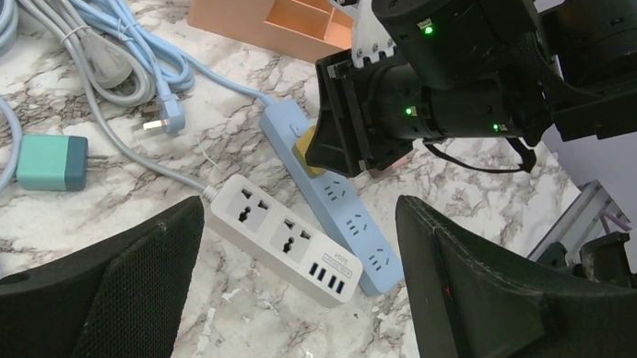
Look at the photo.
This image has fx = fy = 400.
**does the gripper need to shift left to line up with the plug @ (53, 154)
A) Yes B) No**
A)

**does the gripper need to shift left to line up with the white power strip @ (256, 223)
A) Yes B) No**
A)

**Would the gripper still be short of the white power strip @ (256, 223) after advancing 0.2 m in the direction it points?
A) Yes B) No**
B)

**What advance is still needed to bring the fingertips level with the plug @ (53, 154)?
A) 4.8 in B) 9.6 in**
A)

